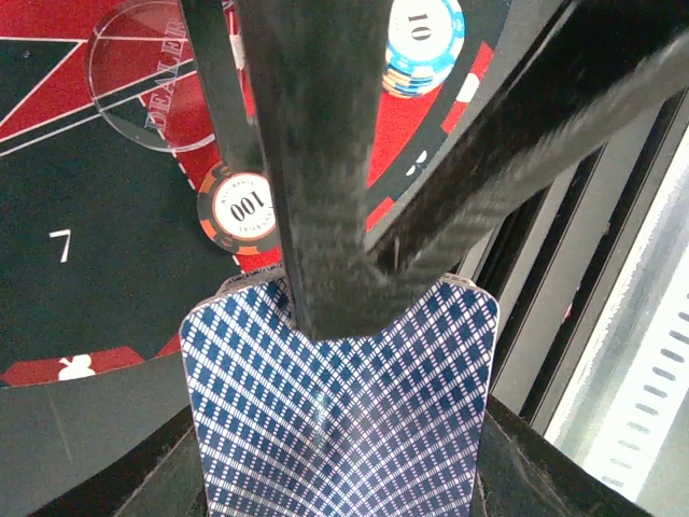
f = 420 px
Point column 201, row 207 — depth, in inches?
6.7in
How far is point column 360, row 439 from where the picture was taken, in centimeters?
8.2cm
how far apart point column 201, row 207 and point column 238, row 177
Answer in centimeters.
1.9cm
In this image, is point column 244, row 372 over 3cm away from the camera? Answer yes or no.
yes
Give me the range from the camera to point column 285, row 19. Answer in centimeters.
3.3cm
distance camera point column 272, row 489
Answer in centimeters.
8.2cm
